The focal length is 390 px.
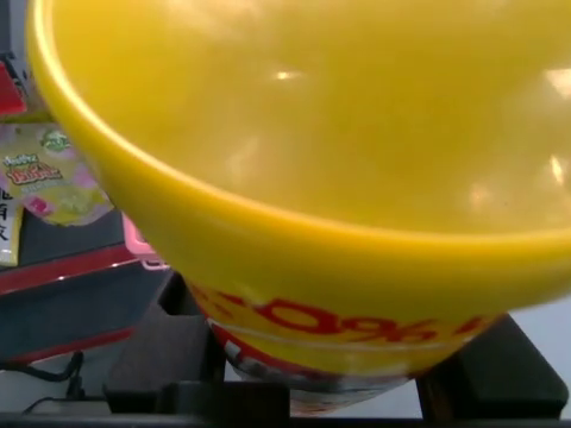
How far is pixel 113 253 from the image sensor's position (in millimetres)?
688

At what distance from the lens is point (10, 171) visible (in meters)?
0.568

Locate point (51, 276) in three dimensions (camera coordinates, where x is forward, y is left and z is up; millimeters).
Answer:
(675, 414, -111)

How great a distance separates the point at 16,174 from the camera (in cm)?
57.3

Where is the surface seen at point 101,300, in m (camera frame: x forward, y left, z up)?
(1.017, 0.488, -0.229)

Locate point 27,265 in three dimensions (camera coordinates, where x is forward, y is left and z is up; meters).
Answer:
(0.653, 0.441, -0.089)

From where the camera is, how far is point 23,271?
0.655 meters

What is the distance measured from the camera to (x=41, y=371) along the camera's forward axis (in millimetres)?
1009

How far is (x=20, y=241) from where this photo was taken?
0.663 metres

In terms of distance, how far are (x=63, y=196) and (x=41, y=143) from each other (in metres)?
0.106

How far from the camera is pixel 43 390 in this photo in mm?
1006

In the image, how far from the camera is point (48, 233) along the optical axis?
0.673 meters

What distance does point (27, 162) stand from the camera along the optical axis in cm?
55.9
